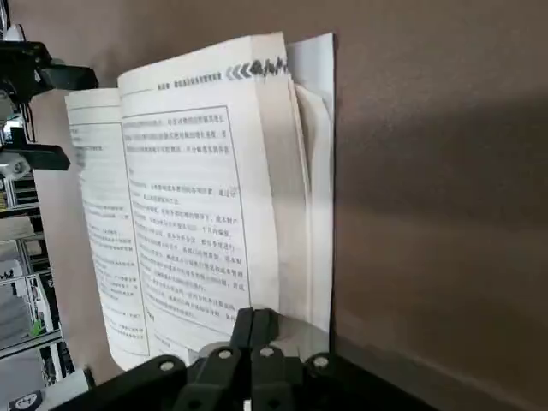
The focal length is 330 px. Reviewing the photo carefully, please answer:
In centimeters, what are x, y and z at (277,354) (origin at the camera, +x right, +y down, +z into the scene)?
(0.1, 4.7, 10.6)

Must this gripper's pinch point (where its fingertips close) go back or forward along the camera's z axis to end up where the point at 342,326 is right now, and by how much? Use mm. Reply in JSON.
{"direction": "back", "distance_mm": 23}

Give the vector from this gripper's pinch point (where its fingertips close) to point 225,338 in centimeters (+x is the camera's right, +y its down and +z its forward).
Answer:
(-1.8, 1.7, 2.3)

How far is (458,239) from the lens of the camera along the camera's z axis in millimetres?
93

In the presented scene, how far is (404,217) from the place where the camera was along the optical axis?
10.4cm

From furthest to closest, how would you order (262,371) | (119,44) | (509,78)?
(119,44) → (262,371) → (509,78)

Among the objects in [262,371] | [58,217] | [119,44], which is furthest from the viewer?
[58,217]

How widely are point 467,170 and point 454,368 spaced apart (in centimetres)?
6.0

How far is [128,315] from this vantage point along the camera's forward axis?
27.1 cm

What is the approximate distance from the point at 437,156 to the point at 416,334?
0.190ft

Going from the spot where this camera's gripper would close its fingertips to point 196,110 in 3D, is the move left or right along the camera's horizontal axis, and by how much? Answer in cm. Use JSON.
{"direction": "left", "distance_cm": 2.7}

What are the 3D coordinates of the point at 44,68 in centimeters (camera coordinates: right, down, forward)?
(-18.6, -11.2, 26.5)

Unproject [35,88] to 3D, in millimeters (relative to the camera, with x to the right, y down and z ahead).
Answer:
(-196, -97, 269)

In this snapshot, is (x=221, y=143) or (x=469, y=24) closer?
(x=469, y=24)

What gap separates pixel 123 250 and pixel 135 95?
12.7cm

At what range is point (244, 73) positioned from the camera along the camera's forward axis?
5.01 inches

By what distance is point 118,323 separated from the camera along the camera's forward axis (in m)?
0.282

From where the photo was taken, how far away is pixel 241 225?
5.87 inches

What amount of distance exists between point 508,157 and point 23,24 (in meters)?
0.975

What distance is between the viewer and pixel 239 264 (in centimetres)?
15.7

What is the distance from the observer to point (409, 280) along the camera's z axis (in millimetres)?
106

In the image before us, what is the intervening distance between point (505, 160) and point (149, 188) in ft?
0.581

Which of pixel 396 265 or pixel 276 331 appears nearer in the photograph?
pixel 396 265

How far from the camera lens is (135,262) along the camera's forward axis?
0.835 feet

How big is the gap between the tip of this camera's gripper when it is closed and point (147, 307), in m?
0.127

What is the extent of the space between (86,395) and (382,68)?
128 millimetres

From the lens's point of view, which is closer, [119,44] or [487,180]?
[487,180]
